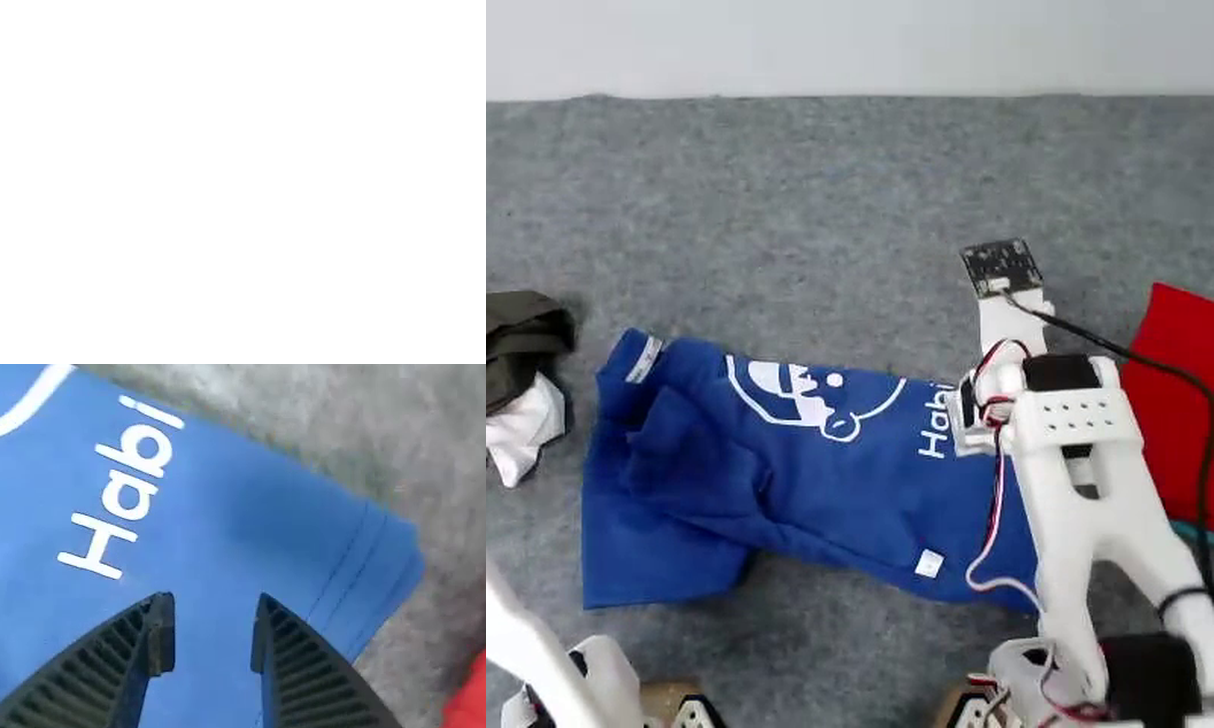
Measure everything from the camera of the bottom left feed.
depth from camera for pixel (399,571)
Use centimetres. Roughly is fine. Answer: 16 centimetres
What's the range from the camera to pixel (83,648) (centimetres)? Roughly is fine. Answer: 10 centimetres
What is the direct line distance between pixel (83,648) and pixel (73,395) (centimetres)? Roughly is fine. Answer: 8 centimetres
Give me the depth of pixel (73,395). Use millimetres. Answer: 151 millimetres
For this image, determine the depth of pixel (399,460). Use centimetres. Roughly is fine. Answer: 17 centimetres
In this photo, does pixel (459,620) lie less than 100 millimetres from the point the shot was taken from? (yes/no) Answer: no
